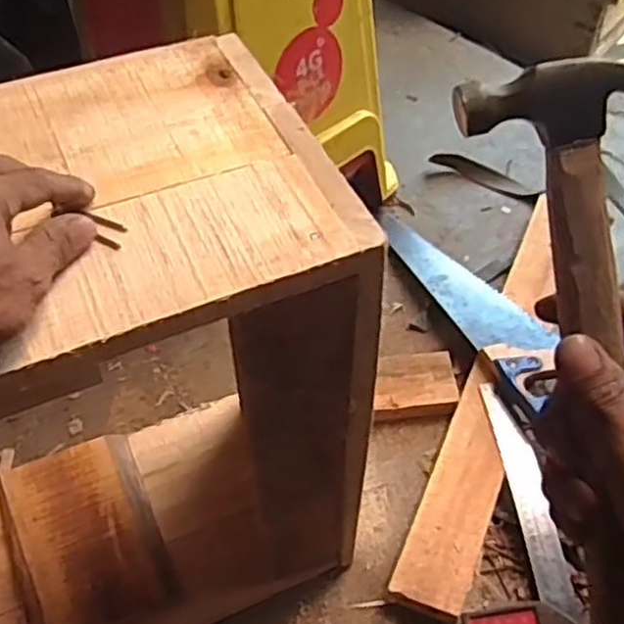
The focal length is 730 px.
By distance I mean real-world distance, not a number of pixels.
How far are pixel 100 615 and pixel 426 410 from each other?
0.432 metres

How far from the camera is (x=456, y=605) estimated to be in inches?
28.00

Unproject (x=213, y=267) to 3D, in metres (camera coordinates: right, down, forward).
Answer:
(-0.054, -0.024, 0.407)

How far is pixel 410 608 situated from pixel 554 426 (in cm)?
45.6

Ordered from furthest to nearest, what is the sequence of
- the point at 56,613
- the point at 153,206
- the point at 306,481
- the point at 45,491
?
1. the point at 45,491
2. the point at 56,613
3. the point at 306,481
4. the point at 153,206

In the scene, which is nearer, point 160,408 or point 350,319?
point 350,319

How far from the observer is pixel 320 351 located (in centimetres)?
46.4

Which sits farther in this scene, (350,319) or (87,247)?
(350,319)

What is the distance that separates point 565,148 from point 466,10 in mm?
1358

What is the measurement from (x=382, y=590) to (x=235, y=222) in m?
0.493

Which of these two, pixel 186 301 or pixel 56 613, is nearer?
pixel 186 301

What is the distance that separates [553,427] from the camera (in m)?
0.341

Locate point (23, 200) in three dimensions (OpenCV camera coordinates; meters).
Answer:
(-0.146, -0.056, 0.379)

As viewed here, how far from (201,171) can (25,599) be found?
50.7 cm

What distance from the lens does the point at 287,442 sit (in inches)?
21.25

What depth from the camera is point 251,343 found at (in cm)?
43.3

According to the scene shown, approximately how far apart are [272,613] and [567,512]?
49.6 cm

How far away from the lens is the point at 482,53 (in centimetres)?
130.6

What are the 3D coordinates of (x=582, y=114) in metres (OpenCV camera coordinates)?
(0.112, -0.082, 0.304)

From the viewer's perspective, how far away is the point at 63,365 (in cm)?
37.5

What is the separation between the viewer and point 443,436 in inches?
33.42

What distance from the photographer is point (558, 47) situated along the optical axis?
1454 mm

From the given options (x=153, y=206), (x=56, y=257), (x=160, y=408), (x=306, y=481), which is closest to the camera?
(x=56, y=257)
